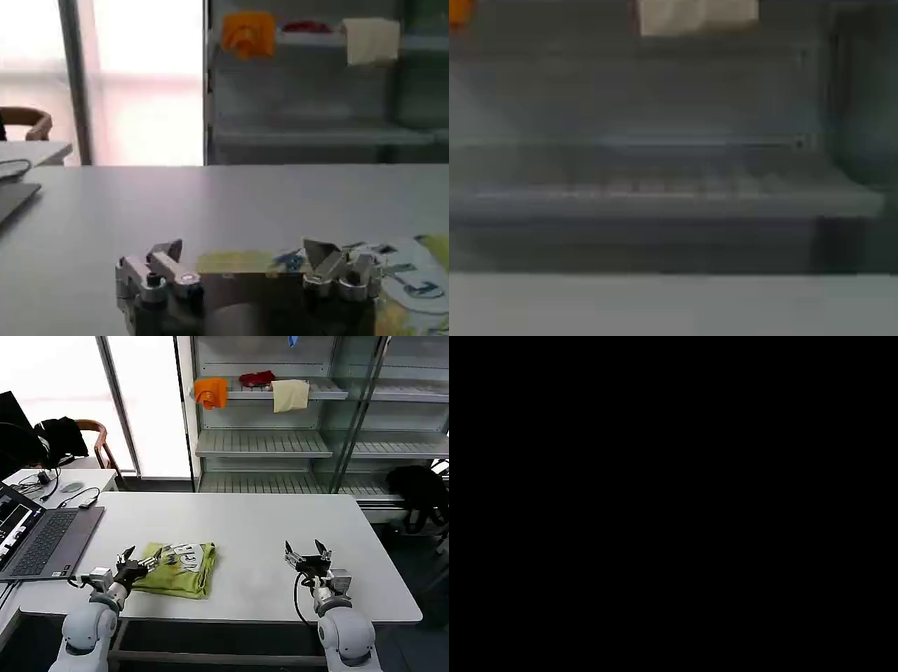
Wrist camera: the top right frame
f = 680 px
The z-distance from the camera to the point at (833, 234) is 5.0 feet.
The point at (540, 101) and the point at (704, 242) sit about 1.6 feet from each other.
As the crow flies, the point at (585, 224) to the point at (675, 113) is 1.1 feet.
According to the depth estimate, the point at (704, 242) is 5.1 feet from the camera.
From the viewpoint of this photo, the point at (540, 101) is 4.9 feet away.
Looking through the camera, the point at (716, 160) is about 4.6 feet away.
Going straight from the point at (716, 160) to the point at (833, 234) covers 1.1 feet.
